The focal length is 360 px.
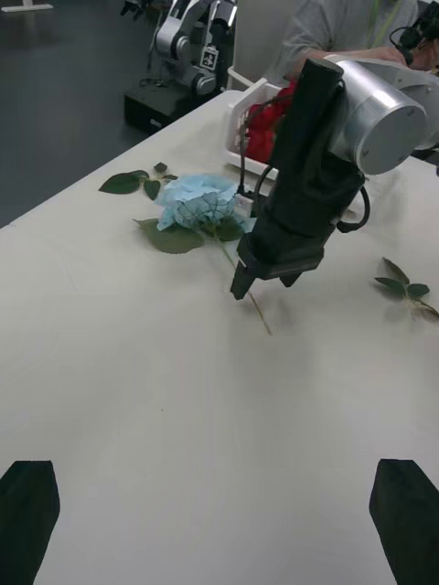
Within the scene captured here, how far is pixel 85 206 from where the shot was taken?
0.608m

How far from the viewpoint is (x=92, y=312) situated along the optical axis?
1.539ft

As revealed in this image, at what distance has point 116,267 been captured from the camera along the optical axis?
1.733ft

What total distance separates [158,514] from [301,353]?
26.2 cm

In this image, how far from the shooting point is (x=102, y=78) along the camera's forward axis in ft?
9.445

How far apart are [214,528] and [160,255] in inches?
14.69

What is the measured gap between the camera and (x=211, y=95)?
247.5 cm

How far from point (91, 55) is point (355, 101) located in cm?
367.2

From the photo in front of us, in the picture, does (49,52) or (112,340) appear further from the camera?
(49,52)

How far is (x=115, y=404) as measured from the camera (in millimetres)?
394

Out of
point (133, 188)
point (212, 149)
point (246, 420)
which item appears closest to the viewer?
point (246, 420)

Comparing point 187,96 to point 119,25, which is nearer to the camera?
point 187,96

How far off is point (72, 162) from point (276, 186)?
1.976m

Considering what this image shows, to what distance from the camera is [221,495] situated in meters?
0.354

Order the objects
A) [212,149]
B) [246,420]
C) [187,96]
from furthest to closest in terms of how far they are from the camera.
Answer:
[187,96], [212,149], [246,420]

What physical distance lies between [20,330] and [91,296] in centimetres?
9.5

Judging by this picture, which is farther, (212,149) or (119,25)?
(119,25)

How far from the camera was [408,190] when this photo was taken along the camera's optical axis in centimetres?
88.6

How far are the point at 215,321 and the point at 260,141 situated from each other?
47.1 centimetres

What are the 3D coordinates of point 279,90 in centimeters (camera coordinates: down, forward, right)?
(-49.8, 87.3, 15.2)

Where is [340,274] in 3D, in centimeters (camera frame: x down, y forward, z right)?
(-3.1, 61.8, 21.2)

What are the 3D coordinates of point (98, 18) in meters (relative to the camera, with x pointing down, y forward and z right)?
(-3.008, 3.882, -1.305)

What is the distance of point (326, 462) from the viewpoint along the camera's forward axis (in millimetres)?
397
